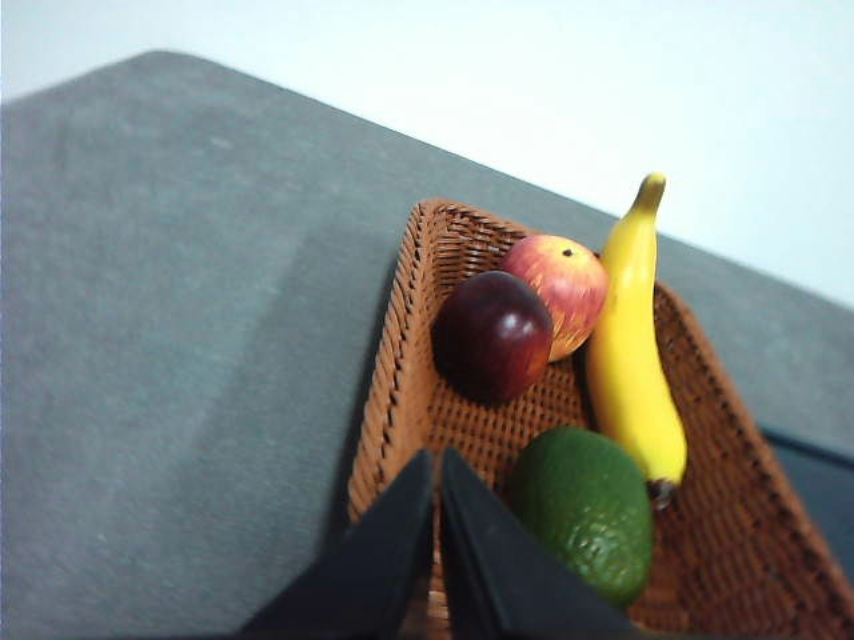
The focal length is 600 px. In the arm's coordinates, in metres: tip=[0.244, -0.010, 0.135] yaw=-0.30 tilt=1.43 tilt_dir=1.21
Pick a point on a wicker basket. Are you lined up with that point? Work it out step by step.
Wicker basket: pixel (402, 402)
Spot straight below the gripper: below the picture
Error right in the picture: about 0.005 m
Error up in the picture: about 0.085 m
Picture right, in the arm's axes = (cos(yaw), sin(yaw)) = (cos(-0.30), sin(-0.30)) = (0.955, -0.296)
Picture up, in the arm's axes = (-sin(yaw), cos(yaw)) = (0.296, 0.955)
Move = error right * picture right + error up * picture up = 0.005 * (0.955, -0.296) + 0.085 * (0.296, 0.955) = (0.030, 0.080) m
New position = tip + move = (0.244, -0.010) + (0.030, 0.080) = (0.274, 0.070) m
Distance to move = sqrt(0.030^2 + 0.080^2) = 0.085 m
Lined up (within 0.02 m)? 0.085 >= 0.02, so no
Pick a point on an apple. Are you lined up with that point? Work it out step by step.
Apple: pixel (561, 286)
Spot straight below the gripper: below the picture
Error right in the picture: about 0.089 m
Error up in the picture: about 0.214 m
Picture right, in the arm's axes = (cos(yaw), sin(yaw)) = (cos(-0.30), sin(-0.30)) = (0.955, -0.296)
Picture up, in the arm's axes = (-sin(yaw), cos(yaw)) = (0.296, 0.955)
Move = error right * picture right + error up * picture up = 0.089 * (0.955, -0.296) + 0.214 * (0.296, 0.955) = (0.148, 0.178) m
New position = tip + move = (0.244, -0.010) + (0.148, 0.178) = (0.392, 0.168) m
Distance to move = sqrt(0.148^2 + 0.178^2) = 0.231 m
Lined up (within 0.02 m)? 0.231 >= 0.02, so no
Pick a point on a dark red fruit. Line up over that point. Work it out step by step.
Dark red fruit: pixel (493, 338)
Spot straight below the gripper: below the picture
Error right in the picture: about 0.049 m
Error up in the picture: about 0.162 m
Picture right, in the arm's axes = (cos(yaw), sin(yaw)) = (cos(-0.30), sin(-0.30)) = (0.955, -0.296)
Picture up, in the arm's axes = (-sin(yaw), cos(yaw)) = (0.296, 0.955)
Move = error right * picture right + error up * picture up = 0.049 * (0.955, -0.296) + 0.162 * (0.296, 0.955) = (0.095, 0.140) m
New position = tip + move = (0.244, -0.010) + (0.095, 0.140) = (0.339, 0.130) m
Distance to move = sqrt(0.095^2 + 0.140^2) = 0.169 m
Lined up before moving (within 0.02 m)? 0.169 >= 0.02, so no
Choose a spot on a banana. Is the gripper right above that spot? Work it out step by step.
Banana: pixel (627, 347)
Spot straight below the gripper: below the picture
Error right in the picture: about 0.138 m
Error up in the picture: about 0.202 m
Picture right, in the arm's axes = (cos(yaw), sin(yaw)) = (cos(-0.30), sin(-0.30)) = (0.955, -0.296)
Picture up, in the arm's axes = (-sin(yaw), cos(yaw)) = (0.296, 0.955)
Move = error right * picture right + error up * picture up = 0.138 * (0.955, -0.296) + 0.202 * (0.296, 0.955) = (0.192, 0.152) m
New position = tip + move = (0.244, -0.010) + (0.192, 0.152) = (0.436, 0.142) m
Distance to move = sqrt(0.192^2 + 0.152^2) = 0.245 m
Lined up (within 0.02 m)? 0.245 >= 0.02, so no
